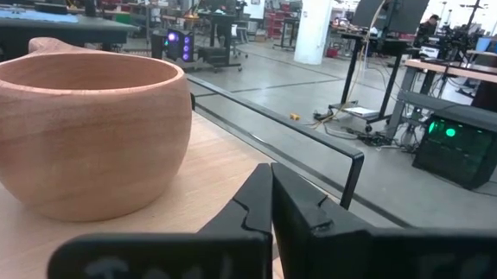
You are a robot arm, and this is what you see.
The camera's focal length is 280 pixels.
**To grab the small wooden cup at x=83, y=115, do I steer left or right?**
left

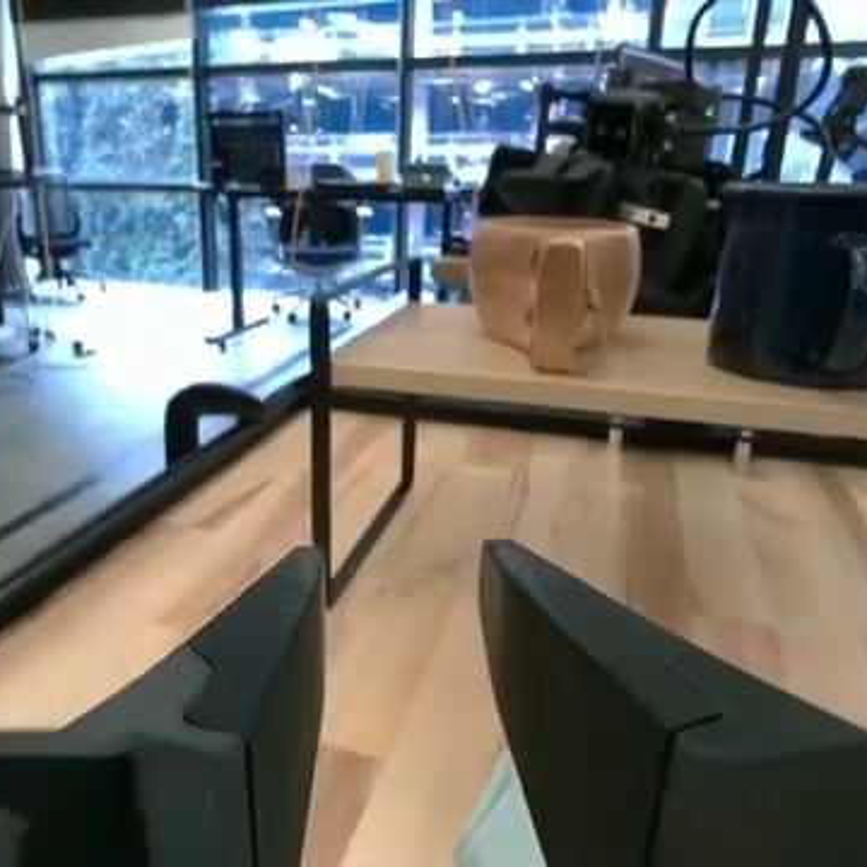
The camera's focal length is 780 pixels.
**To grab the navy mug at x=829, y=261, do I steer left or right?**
right

